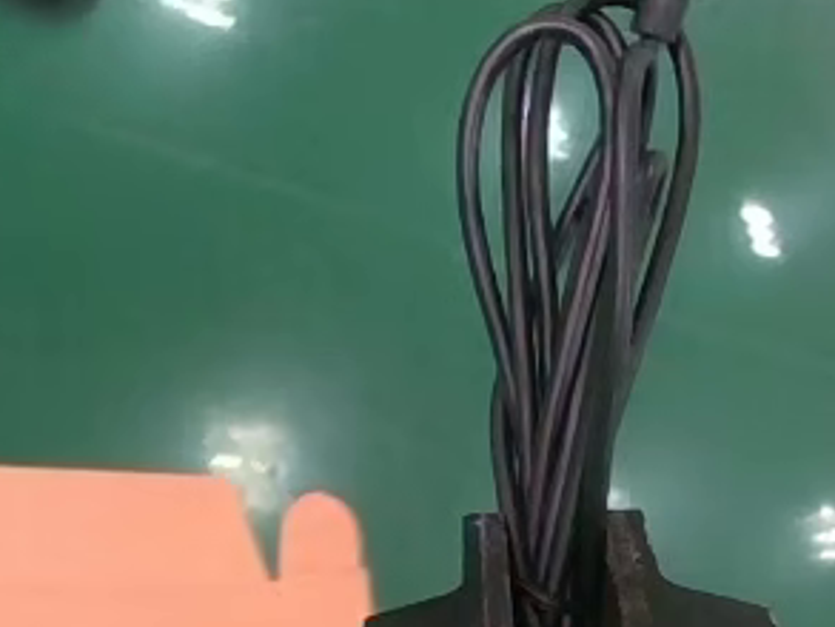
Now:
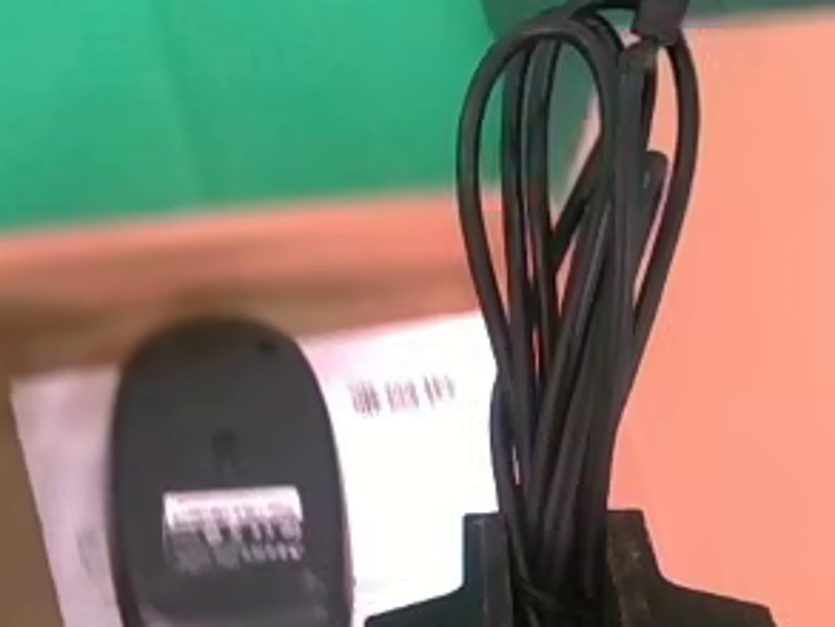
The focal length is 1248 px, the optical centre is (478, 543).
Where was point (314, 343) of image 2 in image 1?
out of view
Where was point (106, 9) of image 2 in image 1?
out of view
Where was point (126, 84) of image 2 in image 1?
out of view
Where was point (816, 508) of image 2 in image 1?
out of view
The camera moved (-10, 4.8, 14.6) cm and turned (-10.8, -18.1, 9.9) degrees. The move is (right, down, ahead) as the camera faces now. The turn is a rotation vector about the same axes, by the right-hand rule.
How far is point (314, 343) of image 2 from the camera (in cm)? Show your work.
Same point in image 1: out of view, so can't triangulate
Depth by eye ≈ 37.7 cm
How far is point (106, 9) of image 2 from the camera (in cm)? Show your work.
Same point in image 1: out of view, so can't triangulate
Depth by eye ≈ 37.8 cm
